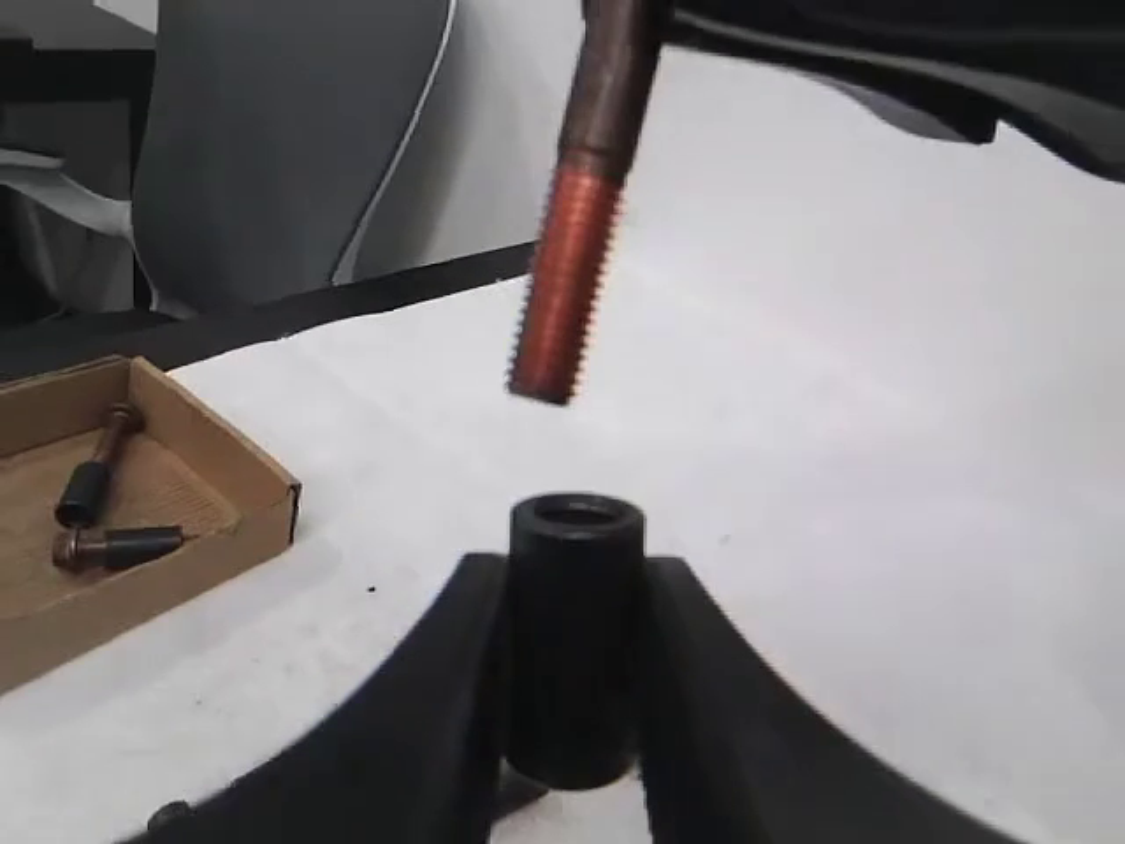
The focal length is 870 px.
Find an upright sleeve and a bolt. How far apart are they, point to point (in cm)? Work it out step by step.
Upright sleeve: at (577, 653), depth ~ 10.4 cm
Bolt: at (573, 262), depth ~ 10.3 cm
Difference across the image ~ 4.7 cm
Depth difference = 10.4 - 10.3 = 0.1 cm
Straight-line distance = sqrt(difference across the image**2 + depth difference**2) = sqrt(4.7**2 + 0.1**2) = 4.7 cm
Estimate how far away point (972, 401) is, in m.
0.713
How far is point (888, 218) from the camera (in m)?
0.718
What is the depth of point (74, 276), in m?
1.841
